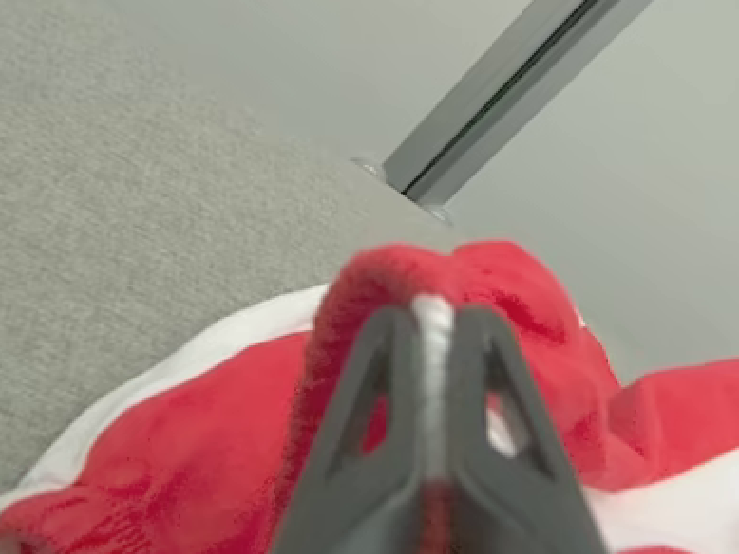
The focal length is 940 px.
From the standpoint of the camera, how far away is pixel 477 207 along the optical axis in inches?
29.94

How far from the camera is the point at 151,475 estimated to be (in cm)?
18.5

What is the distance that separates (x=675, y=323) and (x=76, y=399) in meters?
0.709

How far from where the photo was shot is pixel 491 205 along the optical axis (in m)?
0.761

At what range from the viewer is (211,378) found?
0.700ft

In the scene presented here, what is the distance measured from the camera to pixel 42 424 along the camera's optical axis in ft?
0.657

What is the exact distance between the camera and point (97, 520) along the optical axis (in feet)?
0.575

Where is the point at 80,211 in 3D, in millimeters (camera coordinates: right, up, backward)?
(-76, 17, -255)

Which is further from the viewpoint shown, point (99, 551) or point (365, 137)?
point (365, 137)

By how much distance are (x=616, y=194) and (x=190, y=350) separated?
1.907 feet

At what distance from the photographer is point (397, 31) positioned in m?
0.670

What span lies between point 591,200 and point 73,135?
1.793ft

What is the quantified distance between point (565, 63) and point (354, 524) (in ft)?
2.144

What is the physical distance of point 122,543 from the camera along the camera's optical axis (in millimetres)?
173

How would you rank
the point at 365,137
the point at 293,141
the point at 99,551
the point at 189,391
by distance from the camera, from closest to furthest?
the point at 99,551 < the point at 189,391 < the point at 293,141 < the point at 365,137

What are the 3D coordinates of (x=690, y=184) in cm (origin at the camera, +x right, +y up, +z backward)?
(26.3, 7.6, -74.6)

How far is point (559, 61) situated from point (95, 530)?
0.585m

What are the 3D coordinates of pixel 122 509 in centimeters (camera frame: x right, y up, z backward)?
(-4.6, -4.3, -17.9)

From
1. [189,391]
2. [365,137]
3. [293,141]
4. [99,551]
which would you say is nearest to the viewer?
[99,551]

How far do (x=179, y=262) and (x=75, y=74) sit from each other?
0.081 metres

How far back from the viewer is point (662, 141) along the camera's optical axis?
72.3 centimetres

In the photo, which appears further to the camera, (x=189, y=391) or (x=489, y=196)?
(x=489, y=196)
